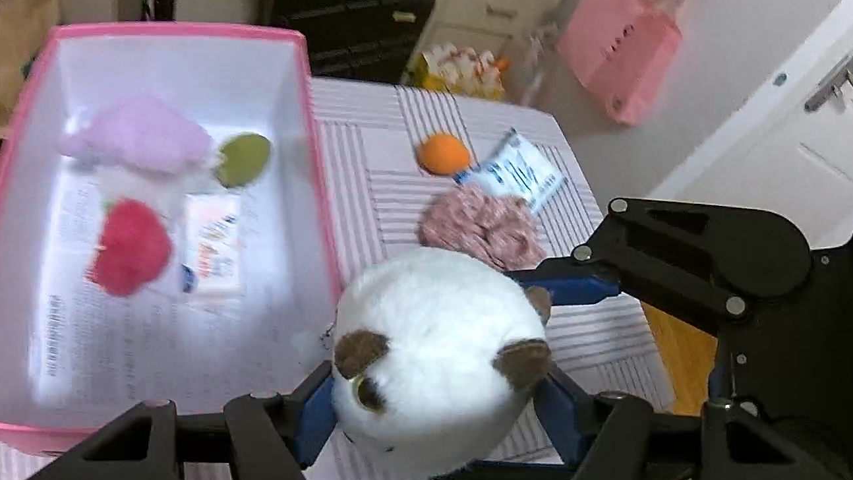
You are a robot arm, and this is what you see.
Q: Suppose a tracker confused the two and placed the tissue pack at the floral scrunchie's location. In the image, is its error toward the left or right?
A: right
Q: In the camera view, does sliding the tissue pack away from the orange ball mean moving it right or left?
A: left
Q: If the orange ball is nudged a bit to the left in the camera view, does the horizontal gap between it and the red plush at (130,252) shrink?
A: yes
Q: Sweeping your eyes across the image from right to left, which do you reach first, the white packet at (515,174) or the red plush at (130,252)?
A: the white packet
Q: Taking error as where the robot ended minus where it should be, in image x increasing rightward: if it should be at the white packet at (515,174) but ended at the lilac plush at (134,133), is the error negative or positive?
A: negative
